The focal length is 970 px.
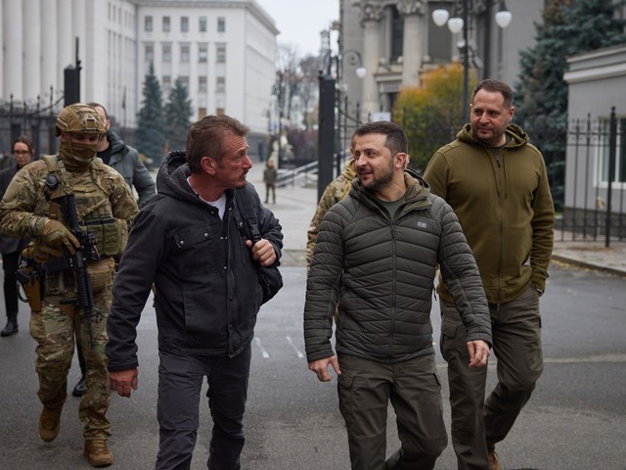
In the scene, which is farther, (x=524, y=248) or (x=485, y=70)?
(x=485, y=70)

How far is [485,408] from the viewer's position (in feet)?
17.8

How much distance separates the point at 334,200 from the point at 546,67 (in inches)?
1009

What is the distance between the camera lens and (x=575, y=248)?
61.0ft

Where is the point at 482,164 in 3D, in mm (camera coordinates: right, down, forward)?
(910, -375, 5228)

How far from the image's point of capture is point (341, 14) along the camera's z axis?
74.2m

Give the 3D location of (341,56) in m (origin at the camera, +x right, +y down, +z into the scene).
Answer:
(1.94, -11.99, 65.40)

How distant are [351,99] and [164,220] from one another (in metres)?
68.7

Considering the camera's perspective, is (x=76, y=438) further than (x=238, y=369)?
Yes

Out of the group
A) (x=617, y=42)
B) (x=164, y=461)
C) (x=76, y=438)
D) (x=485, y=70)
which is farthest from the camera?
(x=485, y=70)

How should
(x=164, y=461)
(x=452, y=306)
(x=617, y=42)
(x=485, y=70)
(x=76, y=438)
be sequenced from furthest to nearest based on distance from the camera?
(x=485, y=70), (x=617, y=42), (x=76, y=438), (x=452, y=306), (x=164, y=461)

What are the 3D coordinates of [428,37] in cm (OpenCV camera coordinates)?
(740, -1259, 6227)

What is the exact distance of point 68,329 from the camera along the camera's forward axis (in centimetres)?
582

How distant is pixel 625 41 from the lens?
2900 centimetres

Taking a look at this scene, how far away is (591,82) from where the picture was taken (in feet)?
75.1

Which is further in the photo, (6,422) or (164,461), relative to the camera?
(6,422)

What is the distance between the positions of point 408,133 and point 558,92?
219 inches

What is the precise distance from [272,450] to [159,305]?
6.07 ft

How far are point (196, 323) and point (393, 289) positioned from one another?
2.96ft

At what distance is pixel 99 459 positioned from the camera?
5.56 metres

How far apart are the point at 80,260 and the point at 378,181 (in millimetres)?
2170

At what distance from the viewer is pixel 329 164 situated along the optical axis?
18.1 m

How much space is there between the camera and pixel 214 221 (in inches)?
173
